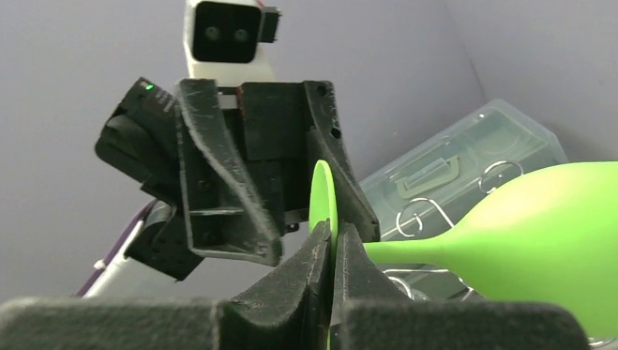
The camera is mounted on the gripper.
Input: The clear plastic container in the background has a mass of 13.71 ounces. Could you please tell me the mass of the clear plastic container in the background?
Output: The clear plastic container has a mass of 13.71 ounces.
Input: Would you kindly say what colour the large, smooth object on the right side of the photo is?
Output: It is bright lime green.
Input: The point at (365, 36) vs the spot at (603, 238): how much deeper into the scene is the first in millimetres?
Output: Roughly 658 mm.
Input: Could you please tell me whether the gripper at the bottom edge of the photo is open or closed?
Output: The gripper at the bottom edge is closed around the thin edge of an object.
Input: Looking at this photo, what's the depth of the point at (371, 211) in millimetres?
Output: Its depth is about 214 mm.
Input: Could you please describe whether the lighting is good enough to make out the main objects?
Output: Yes, the scene is lit well enough to make out the main objects clearly.
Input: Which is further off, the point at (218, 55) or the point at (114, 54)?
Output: I'd go with the point at (114, 54).
